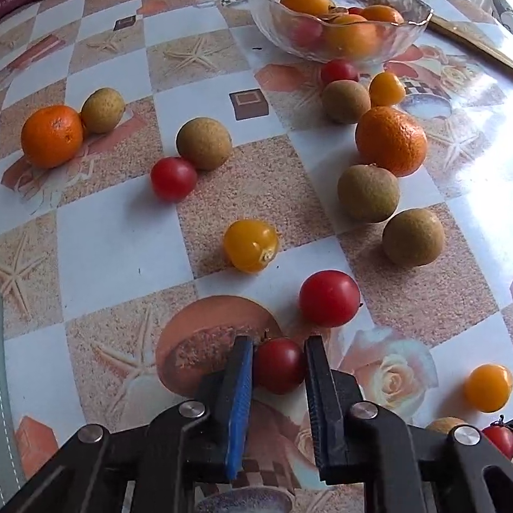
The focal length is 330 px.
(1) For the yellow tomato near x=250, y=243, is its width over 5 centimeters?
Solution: no
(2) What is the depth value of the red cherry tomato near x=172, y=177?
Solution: 13.8 centimeters
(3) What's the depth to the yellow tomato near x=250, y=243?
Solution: 12.8 centimeters
